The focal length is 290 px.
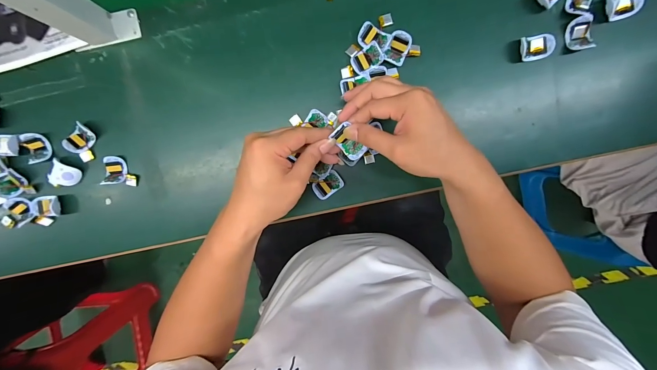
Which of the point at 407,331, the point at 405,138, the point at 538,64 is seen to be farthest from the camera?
the point at 538,64

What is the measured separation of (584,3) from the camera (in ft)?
1.275

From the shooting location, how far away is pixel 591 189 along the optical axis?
0.680m

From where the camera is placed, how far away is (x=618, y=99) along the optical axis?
416 mm

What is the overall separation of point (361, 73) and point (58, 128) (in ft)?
1.493

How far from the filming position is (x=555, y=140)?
414mm

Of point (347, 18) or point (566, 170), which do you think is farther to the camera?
point (566, 170)

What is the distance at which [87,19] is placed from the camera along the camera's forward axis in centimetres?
36.5

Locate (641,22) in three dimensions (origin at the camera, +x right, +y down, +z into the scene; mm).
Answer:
(424, -220, 395)

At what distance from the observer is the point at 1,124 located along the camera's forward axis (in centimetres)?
43.0

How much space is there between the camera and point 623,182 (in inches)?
24.51

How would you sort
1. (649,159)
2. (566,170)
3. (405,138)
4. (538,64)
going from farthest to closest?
(566,170) > (649,159) > (538,64) > (405,138)

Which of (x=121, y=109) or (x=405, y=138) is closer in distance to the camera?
(x=405, y=138)

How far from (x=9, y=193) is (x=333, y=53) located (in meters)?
0.527

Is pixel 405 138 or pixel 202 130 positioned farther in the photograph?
pixel 202 130

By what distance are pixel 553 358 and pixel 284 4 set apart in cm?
49.9

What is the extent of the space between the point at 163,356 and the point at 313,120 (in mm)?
341

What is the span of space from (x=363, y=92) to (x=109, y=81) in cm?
37.1

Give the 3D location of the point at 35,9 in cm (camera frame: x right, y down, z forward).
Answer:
(-31.5, -18.9, 31.3)

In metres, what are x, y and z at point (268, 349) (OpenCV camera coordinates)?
(-0.053, 0.146, 0.259)

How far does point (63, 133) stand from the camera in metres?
0.431

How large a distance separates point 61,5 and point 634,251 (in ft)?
3.599

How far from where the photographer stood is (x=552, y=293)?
1.089 ft
